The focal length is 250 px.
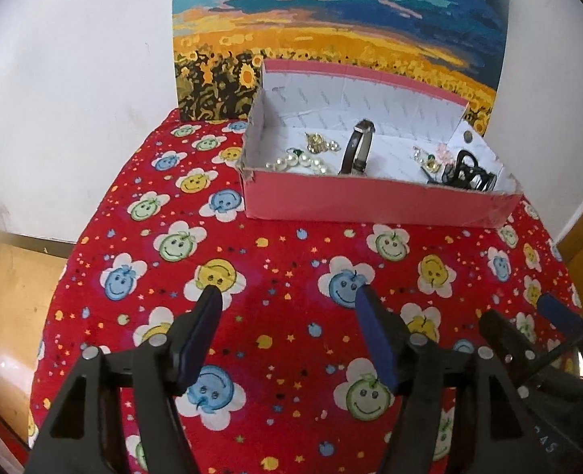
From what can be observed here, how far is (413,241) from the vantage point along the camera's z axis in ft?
0.610

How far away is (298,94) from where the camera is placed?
0.259 m

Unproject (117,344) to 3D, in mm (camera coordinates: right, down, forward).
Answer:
(-112, 71, 119)

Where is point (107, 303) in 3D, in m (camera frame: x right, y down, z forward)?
(-0.130, 0.048, 0.135)

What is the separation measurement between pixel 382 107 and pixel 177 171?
0.255 meters

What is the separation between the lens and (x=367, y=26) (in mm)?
214

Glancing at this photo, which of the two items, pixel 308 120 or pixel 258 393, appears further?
pixel 308 120

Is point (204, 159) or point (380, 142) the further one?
point (380, 142)

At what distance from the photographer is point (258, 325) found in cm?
14.0

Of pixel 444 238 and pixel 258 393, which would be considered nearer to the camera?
pixel 258 393

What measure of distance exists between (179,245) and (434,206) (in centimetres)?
20.1

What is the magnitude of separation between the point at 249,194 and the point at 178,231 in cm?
6.5

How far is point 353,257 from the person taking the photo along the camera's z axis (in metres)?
0.173

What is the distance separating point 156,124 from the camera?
358 millimetres

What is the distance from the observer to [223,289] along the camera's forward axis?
6.04 inches

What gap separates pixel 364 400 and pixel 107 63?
0.546 m

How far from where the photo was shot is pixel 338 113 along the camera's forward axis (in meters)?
0.279

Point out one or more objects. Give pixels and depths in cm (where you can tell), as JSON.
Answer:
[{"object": "cloth", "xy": [290, 254], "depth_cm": 17.3}, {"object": "sunflower painting", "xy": [330, 33], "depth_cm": 22.6}, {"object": "pearl string", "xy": [298, 161]}, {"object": "pink cardboard box", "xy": [370, 198], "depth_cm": 16.9}, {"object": "dark-strapped watch", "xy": [356, 145], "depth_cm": 17.1}]
